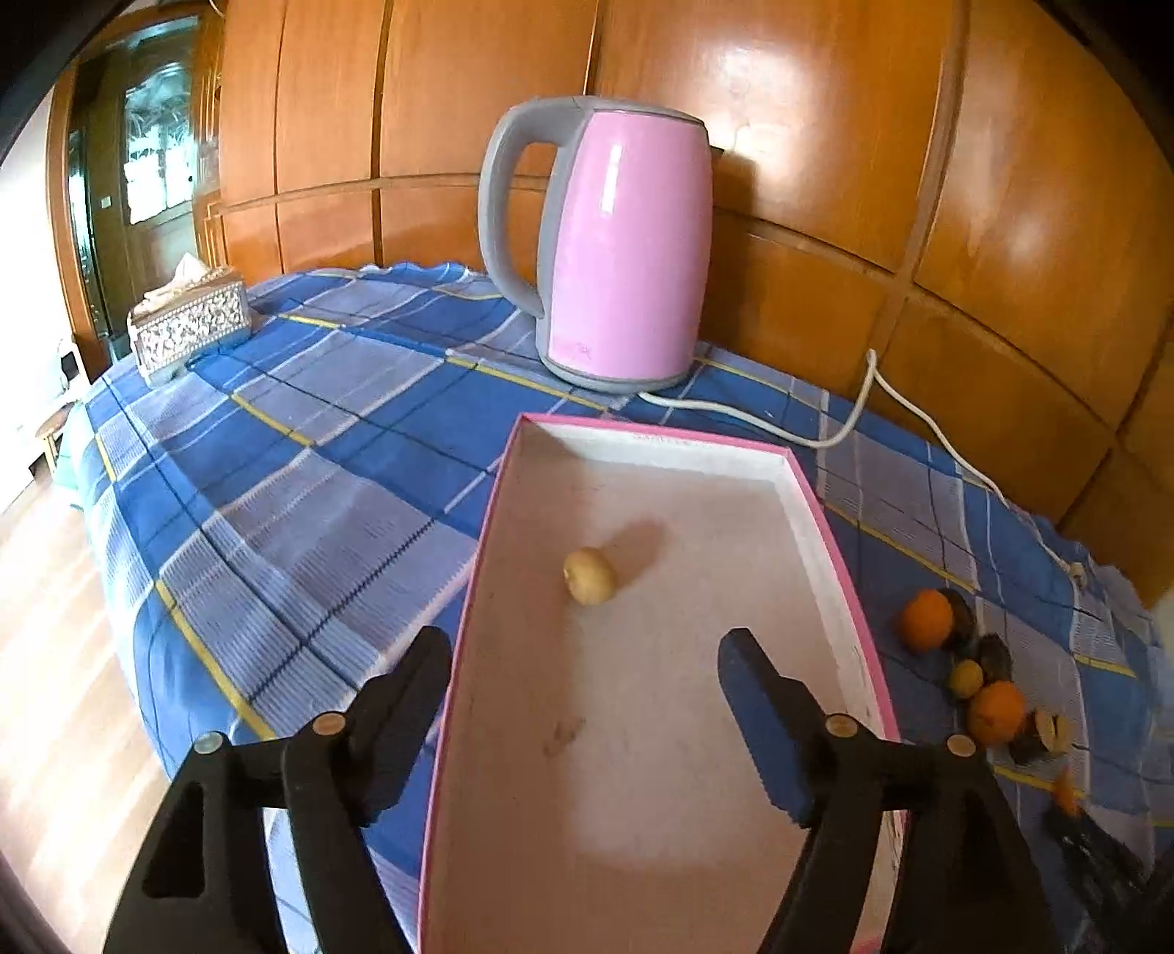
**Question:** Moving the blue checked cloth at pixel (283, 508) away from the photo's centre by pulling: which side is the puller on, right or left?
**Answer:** Left.

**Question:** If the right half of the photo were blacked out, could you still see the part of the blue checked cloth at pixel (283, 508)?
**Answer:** Yes.

